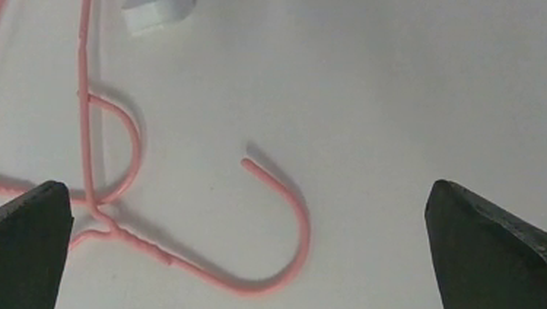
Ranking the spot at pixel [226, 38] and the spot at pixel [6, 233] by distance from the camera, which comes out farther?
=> the spot at pixel [226, 38]
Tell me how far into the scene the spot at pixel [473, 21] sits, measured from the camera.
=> 0.278m
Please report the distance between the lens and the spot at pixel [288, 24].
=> 0.301m
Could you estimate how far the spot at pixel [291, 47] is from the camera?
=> 0.298m
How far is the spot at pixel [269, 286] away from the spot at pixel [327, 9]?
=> 0.131m
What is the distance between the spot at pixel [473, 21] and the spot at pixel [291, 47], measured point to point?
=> 0.083m
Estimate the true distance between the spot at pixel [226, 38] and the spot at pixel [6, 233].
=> 0.212m
